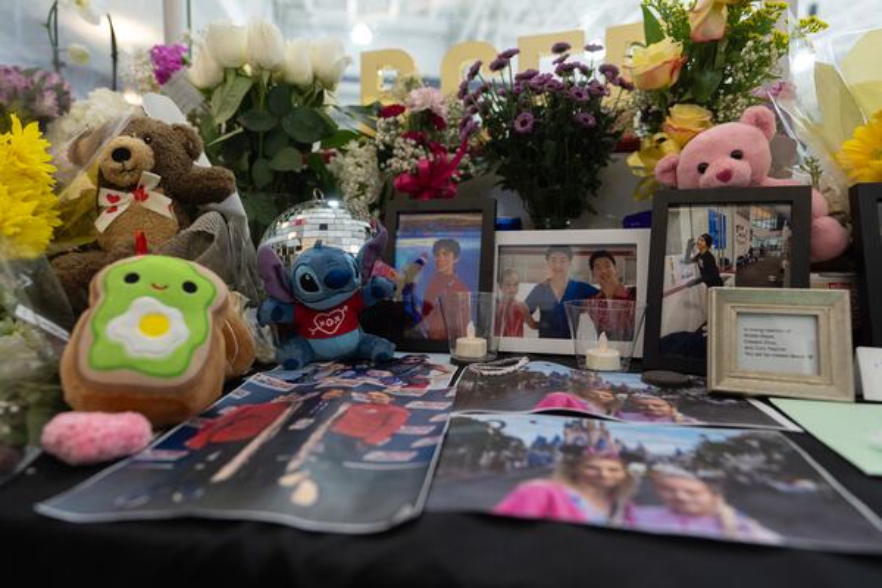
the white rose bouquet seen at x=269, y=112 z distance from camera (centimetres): 114.5
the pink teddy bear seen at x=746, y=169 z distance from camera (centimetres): 86.7
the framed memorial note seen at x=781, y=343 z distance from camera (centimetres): 75.1
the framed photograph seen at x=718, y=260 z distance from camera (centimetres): 86.4
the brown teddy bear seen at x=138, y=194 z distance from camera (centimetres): 91.4
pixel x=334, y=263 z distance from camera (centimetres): 85.5
